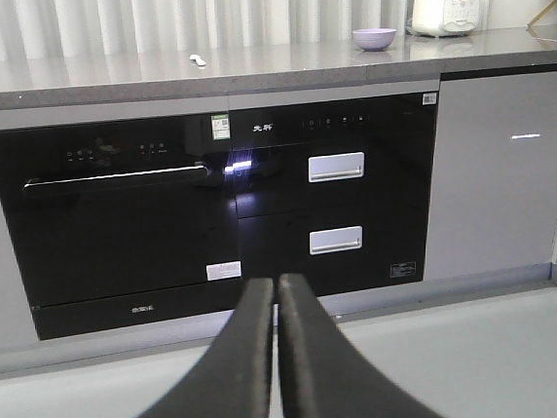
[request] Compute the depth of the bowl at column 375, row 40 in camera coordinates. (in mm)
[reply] 1428 mm
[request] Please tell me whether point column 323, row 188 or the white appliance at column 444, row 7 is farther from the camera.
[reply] the white appliance at column 444, row 7
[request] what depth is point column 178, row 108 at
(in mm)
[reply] 1192 mm
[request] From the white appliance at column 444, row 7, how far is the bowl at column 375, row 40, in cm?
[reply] 39.3 cm
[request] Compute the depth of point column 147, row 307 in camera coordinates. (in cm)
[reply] 141.0 cm
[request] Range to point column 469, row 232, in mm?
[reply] 1546 mm
